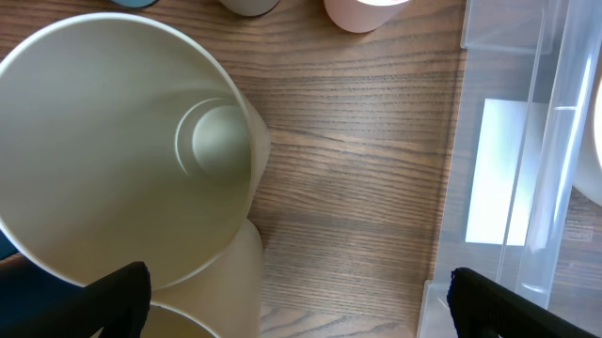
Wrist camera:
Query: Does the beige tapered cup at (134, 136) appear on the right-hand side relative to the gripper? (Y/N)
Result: N.
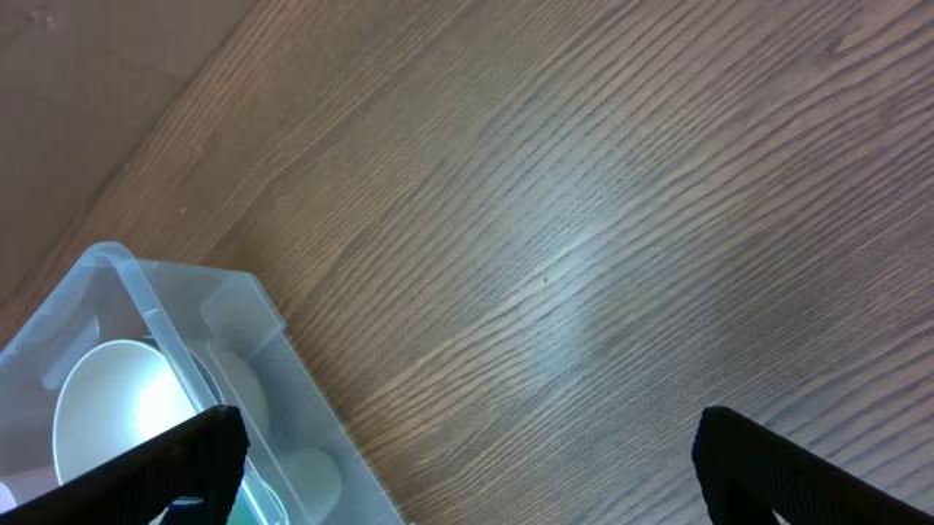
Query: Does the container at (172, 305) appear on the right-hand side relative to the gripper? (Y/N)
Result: N.
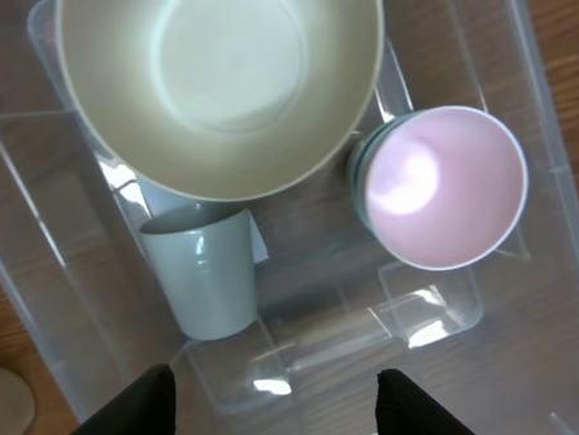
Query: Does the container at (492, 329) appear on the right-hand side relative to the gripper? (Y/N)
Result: Y.
